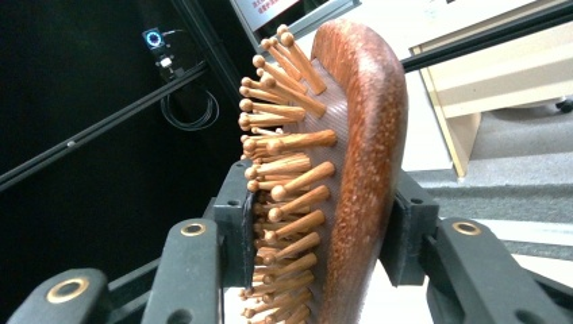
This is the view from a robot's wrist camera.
Q1. Please give distance of the point at (423, 143) from the point at (107, 261). I need it in inches. Tell me briefly.
A1. The distance from the point at (423, 143) to the point at (107, 261) is 56.7 in.

Q2. I'd like the distance from the camera to the point at (423, 143). I need it in inches. Tell me briefly.
A2. Seen from the camera, the point at (423, 143) lies at a depth of 53.8 in.

Q3. Report the point-to-point distance between the point at (395, 161) and the point at (58, 134). I need it in inches. Tell me briefly.
A3. The 3D distance between the point at (395, 161) and the point at (58, 134) comes to 50.4 in.

Q4. Depth estimate for the point at (481, 95), please. I need it in inches. Tell me briefly.
A4. The camera sees the point at (481, 95) at a depth of 44.8 in.

Q5. Could you estimate how far the point at (104, 211) is from the camera? I need it in inches. Tell me briefly.
A5. The point at (104, 211) lies at roughly 44.8 in from the camera.

Q6. Say the depth of the point at (107, 261). I need it in inches. Tell me briefly.
A6. From the lens, the point at (107, 261) is about 44.8 in away.

Q7. Would the point at (279, 236) be more than 1.5 in from the camera in this shot?
A7. yep

